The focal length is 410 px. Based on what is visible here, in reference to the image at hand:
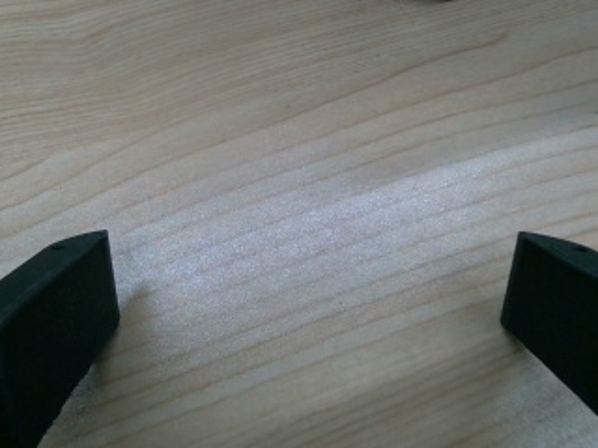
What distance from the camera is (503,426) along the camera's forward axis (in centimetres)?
11.3

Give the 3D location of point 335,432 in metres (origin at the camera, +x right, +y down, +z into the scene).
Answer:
(0.009, 0.056, 0.109)

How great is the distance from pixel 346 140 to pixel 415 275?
0.180ft

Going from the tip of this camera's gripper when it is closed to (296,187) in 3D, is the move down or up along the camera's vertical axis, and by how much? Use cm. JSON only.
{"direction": "up", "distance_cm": 2.0}

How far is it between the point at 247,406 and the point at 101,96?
127 mm

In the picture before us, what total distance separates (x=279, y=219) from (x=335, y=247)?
0.021 meters

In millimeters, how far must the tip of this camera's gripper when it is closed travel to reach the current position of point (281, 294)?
19

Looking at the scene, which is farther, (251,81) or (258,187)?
(251,81)

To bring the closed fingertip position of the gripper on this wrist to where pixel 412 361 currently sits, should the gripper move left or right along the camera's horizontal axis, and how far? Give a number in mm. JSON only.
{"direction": "right", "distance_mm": 32}

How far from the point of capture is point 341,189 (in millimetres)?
142

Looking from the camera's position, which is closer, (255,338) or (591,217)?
(255,338)

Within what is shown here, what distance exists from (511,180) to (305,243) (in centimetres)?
7.8

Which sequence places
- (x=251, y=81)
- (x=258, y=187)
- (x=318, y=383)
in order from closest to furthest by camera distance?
(x=318, y=383)
(x=258, y=187)
(x=251, y=81)

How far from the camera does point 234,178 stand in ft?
0.465

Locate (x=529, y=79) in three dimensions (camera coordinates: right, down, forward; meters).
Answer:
(0.093, -0.059, 0.172)

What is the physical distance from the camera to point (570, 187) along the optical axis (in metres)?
0.149

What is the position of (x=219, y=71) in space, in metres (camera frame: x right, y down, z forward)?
(-0.033, -0.062, 0.164)

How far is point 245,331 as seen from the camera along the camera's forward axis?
0.119 m

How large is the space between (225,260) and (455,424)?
80 mm

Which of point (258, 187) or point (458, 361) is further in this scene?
point (258, 187)

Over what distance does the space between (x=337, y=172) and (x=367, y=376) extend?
6.8 cm

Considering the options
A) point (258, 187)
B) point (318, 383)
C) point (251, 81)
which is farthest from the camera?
point (251, 81)

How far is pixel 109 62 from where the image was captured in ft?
0.535

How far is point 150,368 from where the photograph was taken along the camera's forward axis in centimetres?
11.2

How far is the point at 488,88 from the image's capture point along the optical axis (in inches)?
6.62

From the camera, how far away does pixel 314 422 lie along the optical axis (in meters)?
0.109

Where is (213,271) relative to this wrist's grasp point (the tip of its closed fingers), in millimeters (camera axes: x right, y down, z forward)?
(-27, 7, 12)
